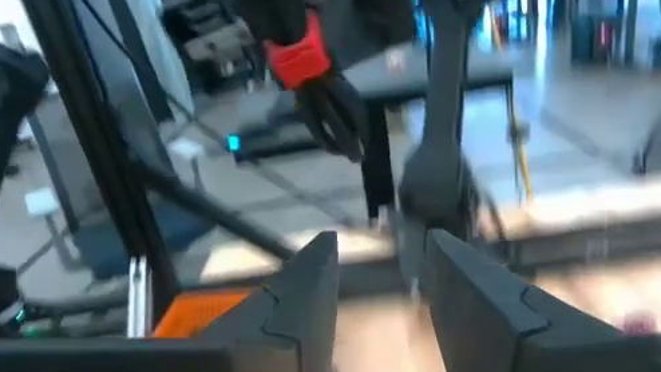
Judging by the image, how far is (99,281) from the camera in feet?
5.369

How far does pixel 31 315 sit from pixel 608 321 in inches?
28.52

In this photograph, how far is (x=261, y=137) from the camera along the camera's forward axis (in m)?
1.054

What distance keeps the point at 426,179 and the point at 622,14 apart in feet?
16.091

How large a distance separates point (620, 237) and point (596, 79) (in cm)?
450.8

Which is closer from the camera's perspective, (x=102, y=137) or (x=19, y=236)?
(x=102, y=137)

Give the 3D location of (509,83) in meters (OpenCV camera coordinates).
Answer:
(0.417, -0.239, 0.989)

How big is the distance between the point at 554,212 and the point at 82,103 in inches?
25.18

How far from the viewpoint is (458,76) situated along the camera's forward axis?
478 mm

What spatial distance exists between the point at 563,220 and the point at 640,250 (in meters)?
0.112

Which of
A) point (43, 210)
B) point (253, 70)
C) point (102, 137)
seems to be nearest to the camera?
point (253, 70)

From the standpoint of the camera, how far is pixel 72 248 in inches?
71.80

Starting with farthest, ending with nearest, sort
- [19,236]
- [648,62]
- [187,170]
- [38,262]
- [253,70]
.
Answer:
1. [648,62]
2. [19,236]
3. [38,262]
4. [187,170]
5. [253,70]

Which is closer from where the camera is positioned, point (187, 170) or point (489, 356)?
point (489, 356)

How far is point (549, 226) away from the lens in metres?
0.604

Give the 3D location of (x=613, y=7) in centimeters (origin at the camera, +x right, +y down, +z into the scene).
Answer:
(285.0, -179.8, 418.0)

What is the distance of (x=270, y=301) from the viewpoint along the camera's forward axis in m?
0.068

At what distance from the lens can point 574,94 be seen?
12.932ft

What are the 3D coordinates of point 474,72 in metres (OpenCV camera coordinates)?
(0.338, -0.265, 0.997)

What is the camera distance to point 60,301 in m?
0.640

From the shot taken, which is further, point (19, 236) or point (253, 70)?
point (19, 236)

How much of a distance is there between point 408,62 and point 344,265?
0.728 meters

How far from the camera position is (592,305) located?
473 mm
